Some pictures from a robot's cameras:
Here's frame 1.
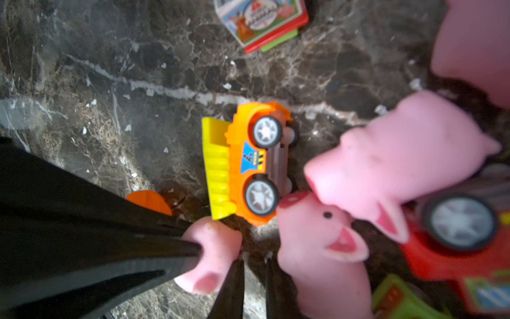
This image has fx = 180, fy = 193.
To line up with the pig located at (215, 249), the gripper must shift left.
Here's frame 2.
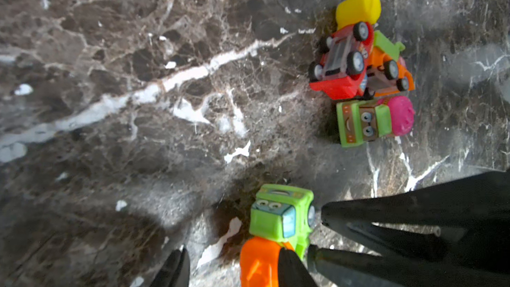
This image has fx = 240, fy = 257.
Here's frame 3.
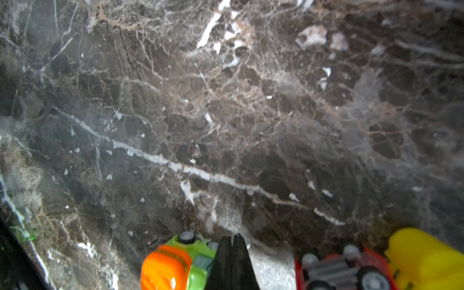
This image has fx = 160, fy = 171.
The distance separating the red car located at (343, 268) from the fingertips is 0.058m.
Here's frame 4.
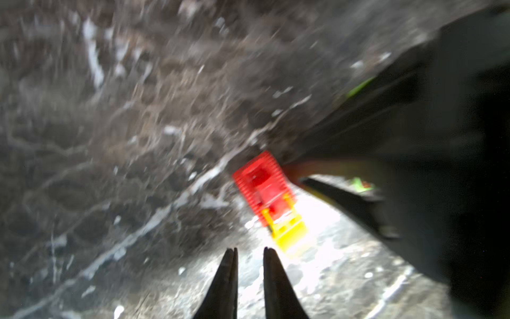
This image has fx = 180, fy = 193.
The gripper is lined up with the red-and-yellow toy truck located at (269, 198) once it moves 0.013m to the right and 0.006m up.
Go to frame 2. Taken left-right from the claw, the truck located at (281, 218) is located 0.022m to the right.
